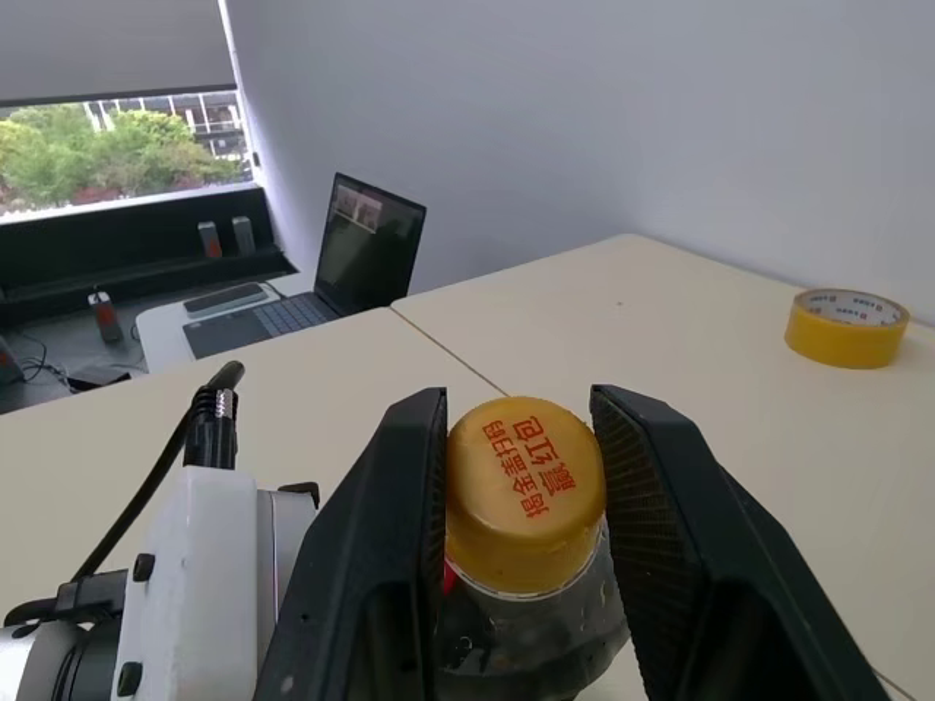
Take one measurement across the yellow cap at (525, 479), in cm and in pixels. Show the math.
Real size ≈ 3.1 cm
Edge pixels: (524, 593), (527, 398)
Apparent size = √((527 - 524)² + (593 - 398)²) = 195 px
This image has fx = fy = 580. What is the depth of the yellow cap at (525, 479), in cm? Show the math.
Distance from the camera = focal length · real size / apparent size = 580 · 3.1 / 195 = 9.2 cm
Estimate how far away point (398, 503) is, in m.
0.066
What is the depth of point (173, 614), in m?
0.090
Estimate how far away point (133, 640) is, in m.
0.106
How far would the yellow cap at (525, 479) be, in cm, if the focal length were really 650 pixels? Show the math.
Distance from the camera = focal length · real size / apparent size = 650 · 3.1 / 195 = 10.3 cm
